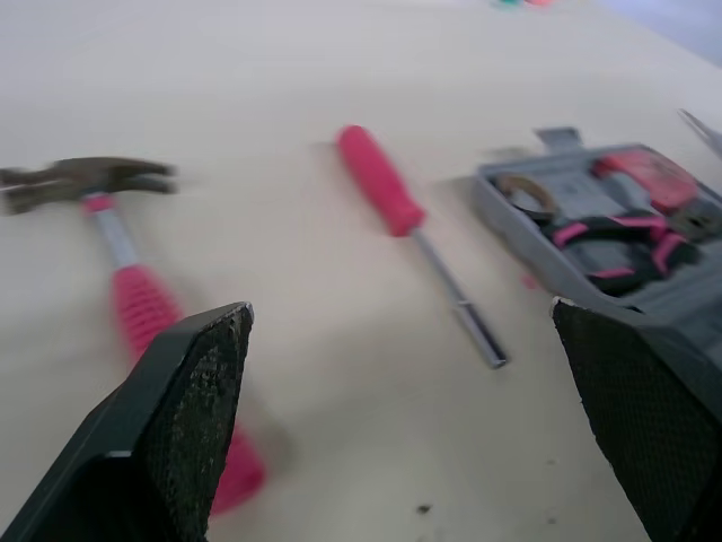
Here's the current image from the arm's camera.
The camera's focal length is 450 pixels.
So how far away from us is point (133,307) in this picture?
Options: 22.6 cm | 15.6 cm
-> 15.6 cm
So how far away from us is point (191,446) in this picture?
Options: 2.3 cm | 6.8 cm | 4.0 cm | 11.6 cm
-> 6.8 cm
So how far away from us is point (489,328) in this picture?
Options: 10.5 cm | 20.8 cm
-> 20.8 cm
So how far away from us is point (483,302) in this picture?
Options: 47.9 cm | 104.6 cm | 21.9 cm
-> 21.9 cm
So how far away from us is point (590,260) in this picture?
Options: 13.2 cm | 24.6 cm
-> 24.6 cm
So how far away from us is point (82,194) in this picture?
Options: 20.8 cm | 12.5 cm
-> 20.8 cm
